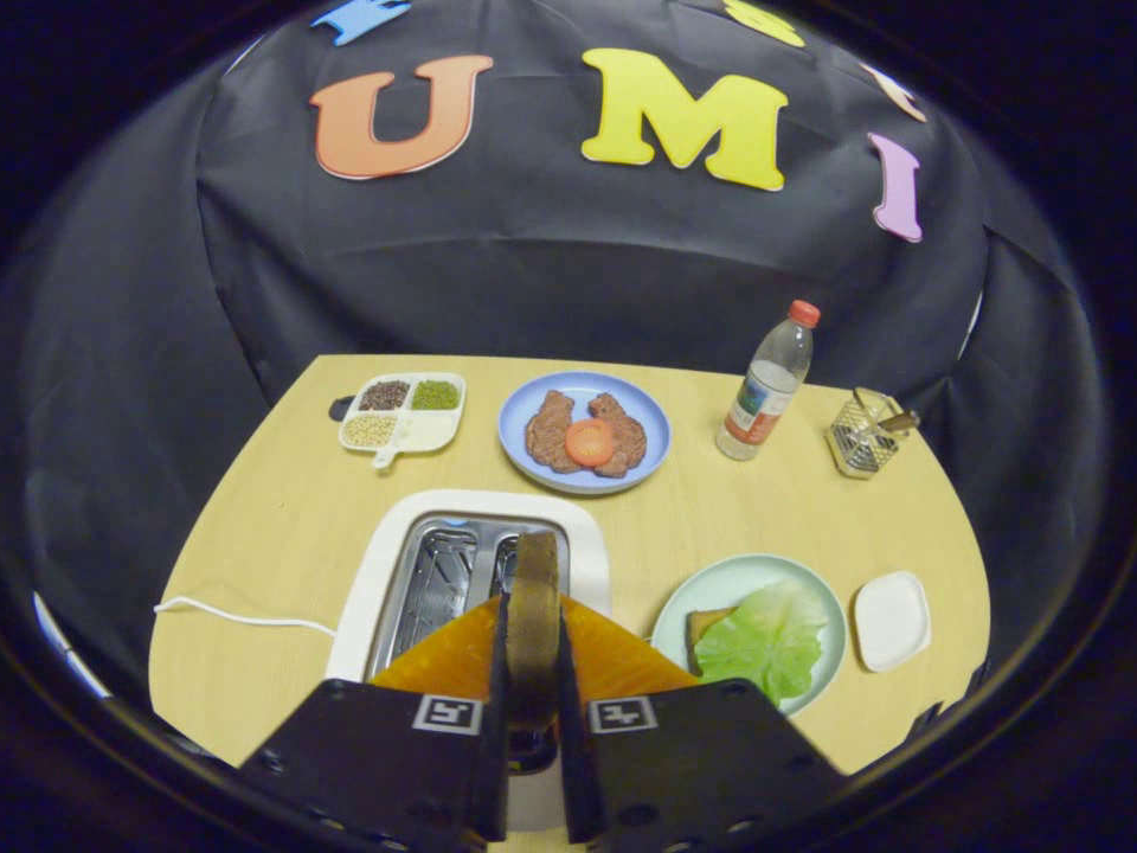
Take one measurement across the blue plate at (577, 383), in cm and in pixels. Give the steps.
Physical size ≈ 20.6 cm
Edge pixels: (499, 433), (669, 433)
Apparent size = 669 − 499 = 170 px
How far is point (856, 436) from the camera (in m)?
0.385
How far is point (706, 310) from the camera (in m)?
0.626
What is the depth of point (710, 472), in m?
0.429
